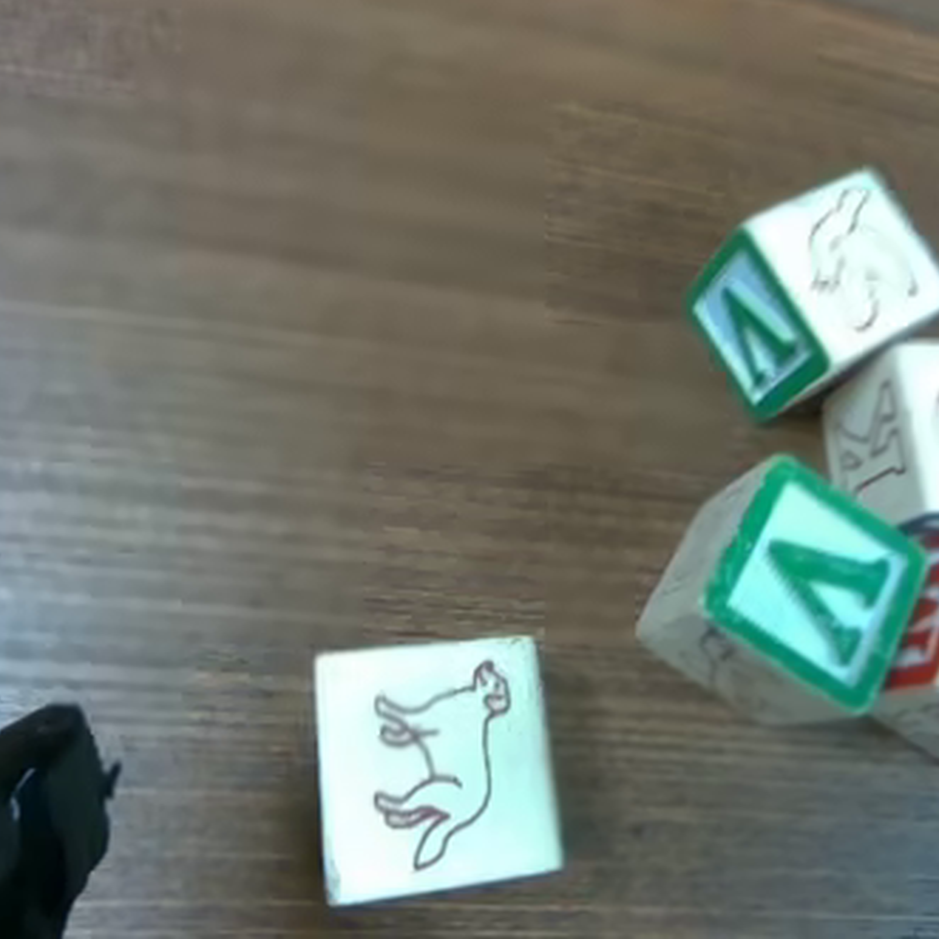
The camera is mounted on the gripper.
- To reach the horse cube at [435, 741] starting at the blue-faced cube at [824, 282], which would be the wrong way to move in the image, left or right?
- Right
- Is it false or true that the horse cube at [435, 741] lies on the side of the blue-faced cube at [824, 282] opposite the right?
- True
